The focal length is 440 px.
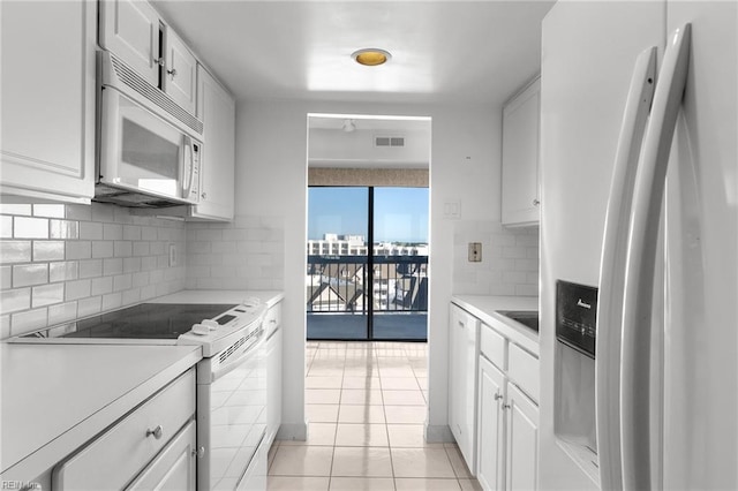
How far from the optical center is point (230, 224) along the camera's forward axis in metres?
2.82

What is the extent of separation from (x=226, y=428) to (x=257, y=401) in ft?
1.45

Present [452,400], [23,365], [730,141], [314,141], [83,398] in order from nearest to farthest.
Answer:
[730,141]
[83,398]
[23,365]
[452,400]
[314,141]

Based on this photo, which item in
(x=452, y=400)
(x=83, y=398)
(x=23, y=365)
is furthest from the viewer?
(x=452, y=400)

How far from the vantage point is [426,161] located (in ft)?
15.9

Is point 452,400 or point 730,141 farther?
point 452,400

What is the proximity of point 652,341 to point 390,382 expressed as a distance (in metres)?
3.52

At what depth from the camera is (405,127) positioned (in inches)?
178

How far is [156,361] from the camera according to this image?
3.94 feet

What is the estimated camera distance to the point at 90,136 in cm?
132

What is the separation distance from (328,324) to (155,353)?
4.53 m

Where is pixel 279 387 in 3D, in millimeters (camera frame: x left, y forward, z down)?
(547, 2670, 872)

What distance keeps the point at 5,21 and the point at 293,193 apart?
185 centimetres

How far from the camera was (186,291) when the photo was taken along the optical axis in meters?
2.77

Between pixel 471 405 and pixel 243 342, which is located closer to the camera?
pixel 243 342

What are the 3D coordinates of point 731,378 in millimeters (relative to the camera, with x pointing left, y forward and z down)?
(-414, 497, 152)

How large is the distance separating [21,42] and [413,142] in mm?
3982

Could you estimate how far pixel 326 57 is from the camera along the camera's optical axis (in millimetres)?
2143

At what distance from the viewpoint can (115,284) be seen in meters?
2.05

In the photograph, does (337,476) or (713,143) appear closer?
(713,143)

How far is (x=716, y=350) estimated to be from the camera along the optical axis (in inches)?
20.3

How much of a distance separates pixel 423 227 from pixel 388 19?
164 inches

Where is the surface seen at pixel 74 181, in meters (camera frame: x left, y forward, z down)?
(0.84, 1.25, -0.18)
